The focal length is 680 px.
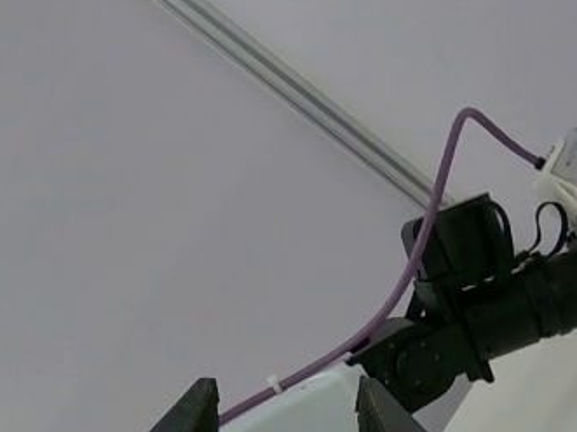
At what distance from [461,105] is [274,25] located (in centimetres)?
25.3

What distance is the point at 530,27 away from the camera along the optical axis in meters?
0.582

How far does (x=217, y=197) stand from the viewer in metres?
0.893

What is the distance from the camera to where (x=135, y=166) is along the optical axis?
880 mm

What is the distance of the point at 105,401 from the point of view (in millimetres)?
824

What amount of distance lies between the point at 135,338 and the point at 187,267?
11.1 cm

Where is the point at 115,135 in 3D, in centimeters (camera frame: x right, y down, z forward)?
(-21.8, -10.1, 88.2)

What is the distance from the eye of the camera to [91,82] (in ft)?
2.912

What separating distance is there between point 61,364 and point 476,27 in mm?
599

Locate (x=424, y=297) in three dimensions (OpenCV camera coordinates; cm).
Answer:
(9.7, 5.8, 48.4)

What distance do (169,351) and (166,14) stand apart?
0.435 meters

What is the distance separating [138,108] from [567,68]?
0.523 m

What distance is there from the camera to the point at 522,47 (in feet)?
1.997

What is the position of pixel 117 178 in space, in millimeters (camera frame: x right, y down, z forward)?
(-215, -46, 873)

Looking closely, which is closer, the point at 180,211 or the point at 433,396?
the point at 433,396

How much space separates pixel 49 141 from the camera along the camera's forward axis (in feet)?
2.840

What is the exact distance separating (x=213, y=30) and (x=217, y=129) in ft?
0.410

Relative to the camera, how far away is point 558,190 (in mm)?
505

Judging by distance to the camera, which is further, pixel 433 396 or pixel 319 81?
pixel 319 81

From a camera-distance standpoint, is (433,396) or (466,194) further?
(466,194)

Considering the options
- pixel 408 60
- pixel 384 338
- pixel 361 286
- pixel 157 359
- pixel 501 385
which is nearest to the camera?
pixel 384 338

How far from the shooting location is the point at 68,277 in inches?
33.14

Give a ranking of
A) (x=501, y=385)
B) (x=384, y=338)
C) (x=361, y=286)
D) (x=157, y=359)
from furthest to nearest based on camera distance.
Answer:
(x=361, y=286), (x=157, y=359), (x=501, y=385), (x=384, y=338)
